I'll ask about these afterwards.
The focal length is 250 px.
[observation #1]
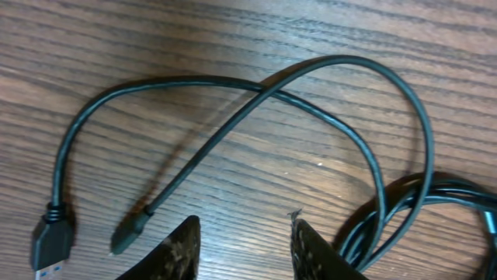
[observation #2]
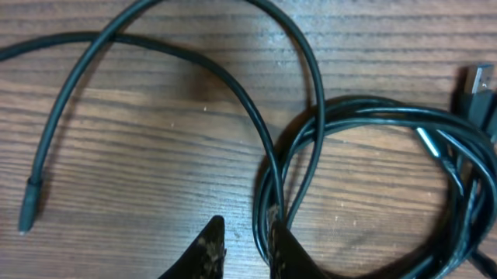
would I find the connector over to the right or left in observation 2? Left.
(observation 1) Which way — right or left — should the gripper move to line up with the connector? Left.
